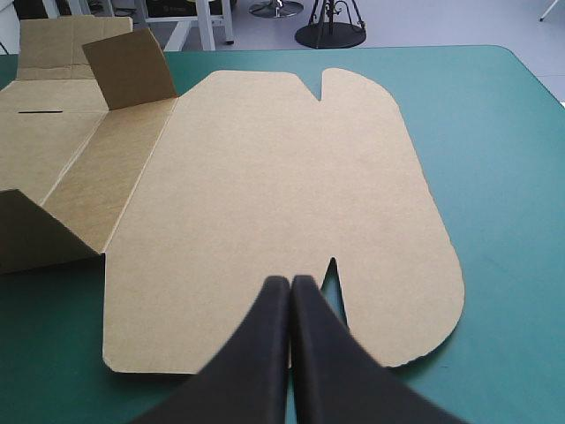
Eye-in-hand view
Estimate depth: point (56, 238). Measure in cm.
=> 29.0 centimetres
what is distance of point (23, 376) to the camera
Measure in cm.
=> 25.6 centimetres
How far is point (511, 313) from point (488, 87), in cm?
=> 35.5 centimetres
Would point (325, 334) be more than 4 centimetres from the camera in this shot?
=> yes
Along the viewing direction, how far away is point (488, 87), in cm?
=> 55.3 centimetres
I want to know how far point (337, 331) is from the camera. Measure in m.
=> 0.089 metres
